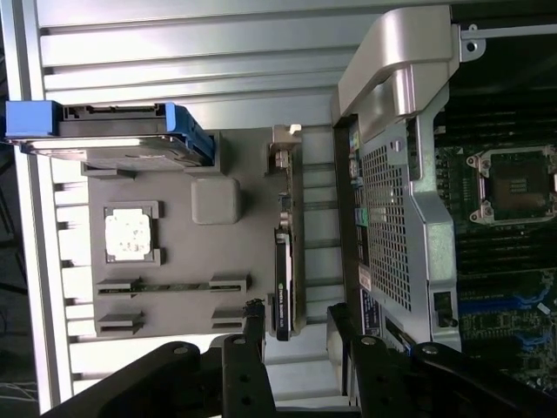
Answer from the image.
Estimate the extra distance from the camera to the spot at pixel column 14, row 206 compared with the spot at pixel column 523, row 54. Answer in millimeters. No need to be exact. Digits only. 973
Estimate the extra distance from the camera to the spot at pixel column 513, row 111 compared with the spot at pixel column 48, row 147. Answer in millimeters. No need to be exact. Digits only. 132
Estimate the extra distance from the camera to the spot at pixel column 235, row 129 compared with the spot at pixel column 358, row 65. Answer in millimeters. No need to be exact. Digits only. 109
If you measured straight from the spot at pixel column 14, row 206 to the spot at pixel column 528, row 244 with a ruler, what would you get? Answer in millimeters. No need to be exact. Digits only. 1462
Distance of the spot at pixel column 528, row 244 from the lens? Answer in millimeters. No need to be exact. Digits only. 340
